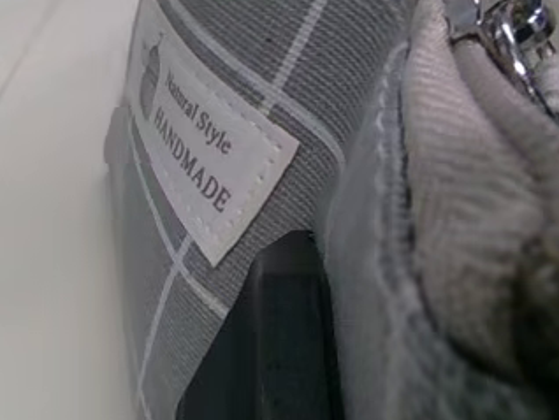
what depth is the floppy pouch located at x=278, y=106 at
4.3 in
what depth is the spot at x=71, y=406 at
6.7 in
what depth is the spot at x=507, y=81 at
2.7 in
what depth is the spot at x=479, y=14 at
3.0 in
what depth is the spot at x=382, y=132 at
2.7 in
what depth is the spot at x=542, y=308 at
2.3 in
